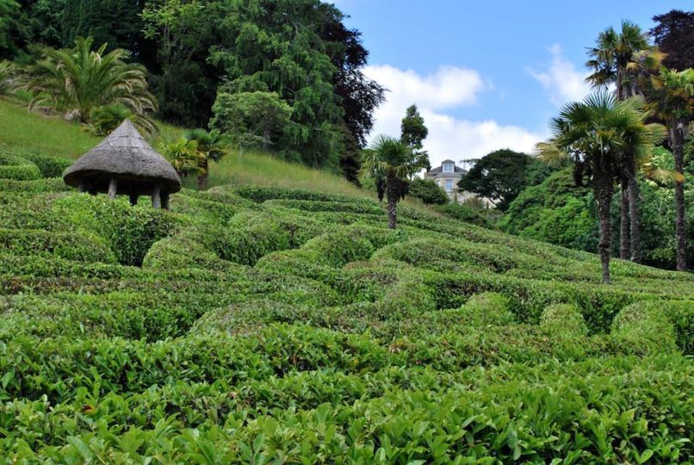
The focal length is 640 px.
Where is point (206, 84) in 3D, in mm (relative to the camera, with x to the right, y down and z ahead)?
(-7786, -8167, 35656)

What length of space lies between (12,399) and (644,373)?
4.28 metres

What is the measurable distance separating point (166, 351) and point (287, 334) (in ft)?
3.38

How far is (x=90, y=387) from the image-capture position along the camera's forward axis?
428 cm

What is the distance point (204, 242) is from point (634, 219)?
16.5 m

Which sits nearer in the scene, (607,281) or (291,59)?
(607,281)

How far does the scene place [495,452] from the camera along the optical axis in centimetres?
342

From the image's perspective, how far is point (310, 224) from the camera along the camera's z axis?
13.8 metres

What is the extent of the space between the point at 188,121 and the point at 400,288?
2862 centimetres

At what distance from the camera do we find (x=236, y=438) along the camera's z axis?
3.10 m

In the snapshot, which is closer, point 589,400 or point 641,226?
point 589,400

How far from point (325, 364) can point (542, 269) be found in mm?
8702

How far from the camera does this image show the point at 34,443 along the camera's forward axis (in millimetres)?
3311

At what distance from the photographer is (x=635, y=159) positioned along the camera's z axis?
1280cm

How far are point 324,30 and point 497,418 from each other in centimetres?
3848

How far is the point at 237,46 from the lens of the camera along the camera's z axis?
109 feet

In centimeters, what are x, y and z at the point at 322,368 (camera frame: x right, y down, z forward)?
(-19, 107, 507)

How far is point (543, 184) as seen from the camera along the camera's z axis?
31.6m

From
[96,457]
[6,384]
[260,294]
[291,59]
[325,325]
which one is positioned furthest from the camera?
[291,59]

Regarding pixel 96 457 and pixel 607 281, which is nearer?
pixel 96 457

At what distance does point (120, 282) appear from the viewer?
24.2 ft

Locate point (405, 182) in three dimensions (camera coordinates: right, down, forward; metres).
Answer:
(1.56, -1.33, 17.36)

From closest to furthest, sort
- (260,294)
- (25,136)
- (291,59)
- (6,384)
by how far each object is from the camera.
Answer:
(6,384) < (260,294) < (25,136) < (291,59)
